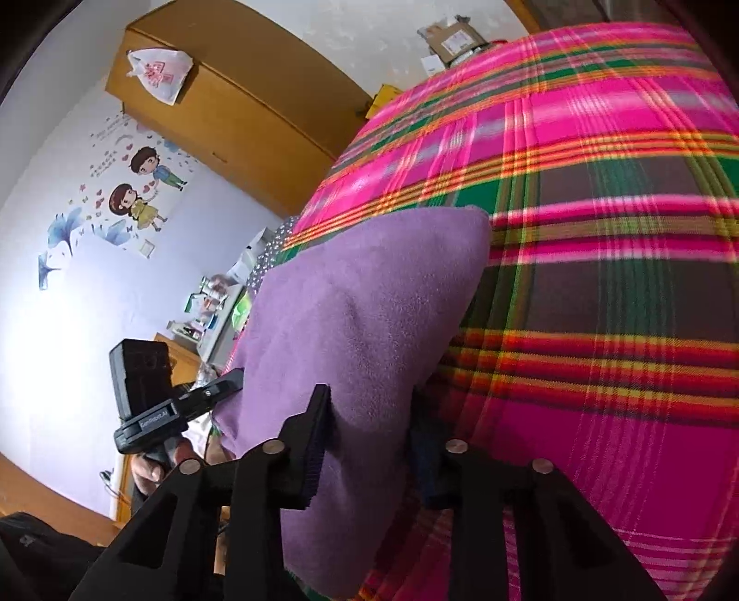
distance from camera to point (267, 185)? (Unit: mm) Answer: As far as I can tell, point (267, 185) is 1356 mm from the camera.
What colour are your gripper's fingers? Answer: Black
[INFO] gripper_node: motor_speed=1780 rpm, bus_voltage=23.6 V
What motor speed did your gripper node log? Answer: 1780 rpm
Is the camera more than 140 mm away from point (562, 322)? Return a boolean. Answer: false
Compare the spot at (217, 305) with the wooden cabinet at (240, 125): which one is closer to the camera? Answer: When the spot at (217, 305) and the wooden cabinet at (240, 125) are compared by distance to the camera, the closer is the wooden cabinet.
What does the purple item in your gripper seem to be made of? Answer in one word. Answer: Fabric
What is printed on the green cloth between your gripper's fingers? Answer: The cloth is plain purple.
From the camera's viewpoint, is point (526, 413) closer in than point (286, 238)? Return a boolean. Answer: true
